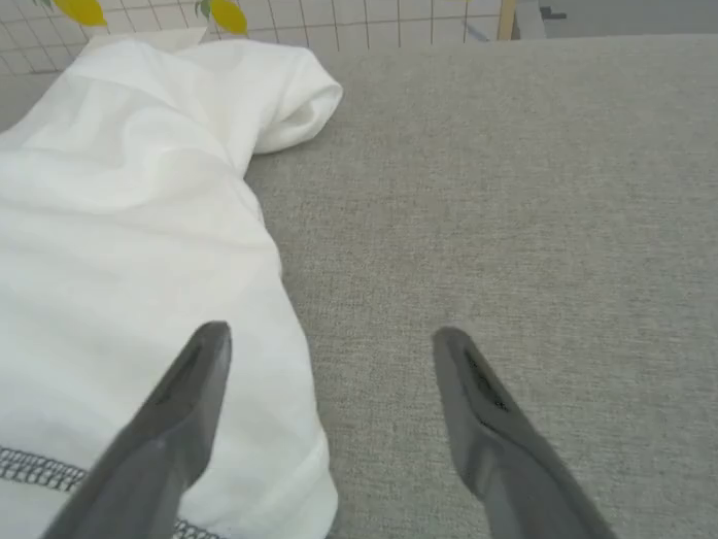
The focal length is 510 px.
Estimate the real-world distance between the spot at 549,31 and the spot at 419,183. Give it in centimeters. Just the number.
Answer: 87.4
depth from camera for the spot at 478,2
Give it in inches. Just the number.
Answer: 29.6
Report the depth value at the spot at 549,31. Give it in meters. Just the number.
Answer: 0.956
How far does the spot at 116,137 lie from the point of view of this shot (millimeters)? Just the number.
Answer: 195
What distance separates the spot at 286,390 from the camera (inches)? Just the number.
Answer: 5.8
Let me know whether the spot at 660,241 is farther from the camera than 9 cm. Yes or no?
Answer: yes
